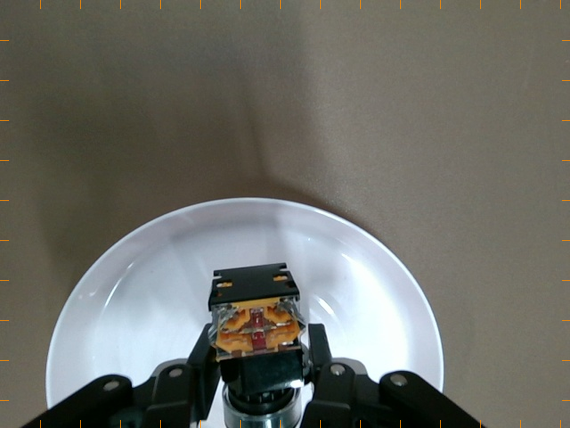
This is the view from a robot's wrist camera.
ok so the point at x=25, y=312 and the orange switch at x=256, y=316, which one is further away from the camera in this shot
The point at x=25, y=312
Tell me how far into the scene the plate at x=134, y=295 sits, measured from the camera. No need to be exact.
16 cm
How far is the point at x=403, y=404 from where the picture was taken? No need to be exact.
10 cm
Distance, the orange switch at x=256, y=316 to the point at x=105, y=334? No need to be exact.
9 cm
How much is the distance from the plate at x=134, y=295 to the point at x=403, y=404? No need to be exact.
13 cm
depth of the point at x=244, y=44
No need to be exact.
15 cm
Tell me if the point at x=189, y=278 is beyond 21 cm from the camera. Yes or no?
No
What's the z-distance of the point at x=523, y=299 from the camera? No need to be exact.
18 cm
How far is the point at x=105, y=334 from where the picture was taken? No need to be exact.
17 cm
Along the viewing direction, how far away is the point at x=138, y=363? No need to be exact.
17 cm
